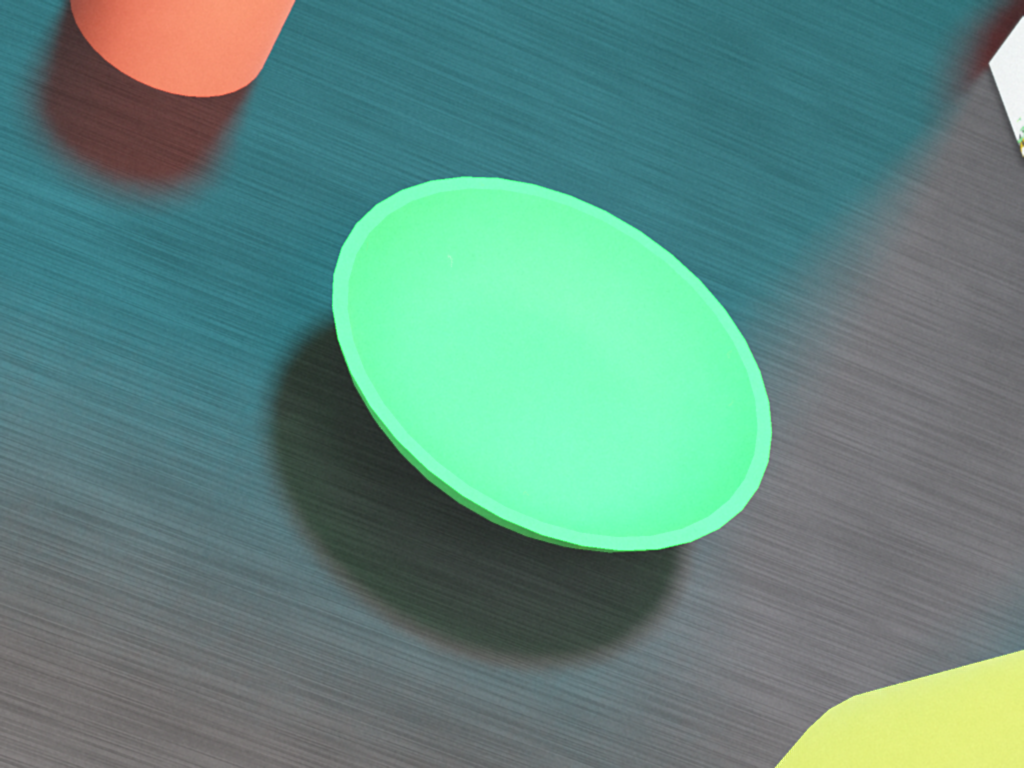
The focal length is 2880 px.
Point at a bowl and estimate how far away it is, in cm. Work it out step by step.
Location: (550, 366)
Edges: (356, 225), (741, 508)
Apparent size = sqrt((741 - 356)**2 + (508 - 225)**2) = 478 px
Actual size ~ 9.2 cm
Distance from the camera = focal length * actual size / apparent size = 2880 * 9.2 / 478 = 55.4 cm
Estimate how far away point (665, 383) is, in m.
0.586
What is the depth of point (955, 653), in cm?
58.0
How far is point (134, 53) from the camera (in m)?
0.586
